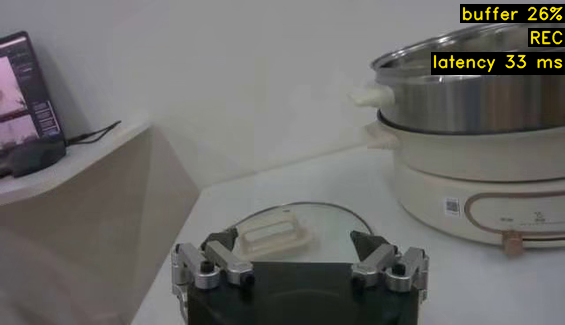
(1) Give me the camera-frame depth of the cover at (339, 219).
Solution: The cover at (339, 219) sits 0.464 m from the camera.
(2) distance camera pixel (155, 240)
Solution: Pixel (155, 240) has a depth from the camera of 0.833 m.
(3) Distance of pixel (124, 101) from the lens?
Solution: Measured from the camera, pixel (124, 101) is 0.688 m away.
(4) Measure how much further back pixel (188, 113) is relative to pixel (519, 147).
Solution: Along the optical axis, pixel (188, 113) is offset behind pixel (519, 147) by 0.429 m.
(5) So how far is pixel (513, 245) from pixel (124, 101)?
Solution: The actual distance between pixel (513, 245) and pixel (124, 101) is close to 0.768 m.
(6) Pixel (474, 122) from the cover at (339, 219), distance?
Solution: The straight-line distance between pixel (474, 122) and the cover at (339, 219) is 0.248 m.
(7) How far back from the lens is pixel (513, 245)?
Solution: The range from the camera to pixel (513, 245) is 0.303 m.
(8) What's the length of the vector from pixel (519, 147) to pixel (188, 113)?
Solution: The straight-line distance between pixel (519, 147) and pixel (188, 113) is 0.628 m.
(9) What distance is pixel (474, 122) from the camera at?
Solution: Pixel (474, 122) is at a depth of 0.274 m.
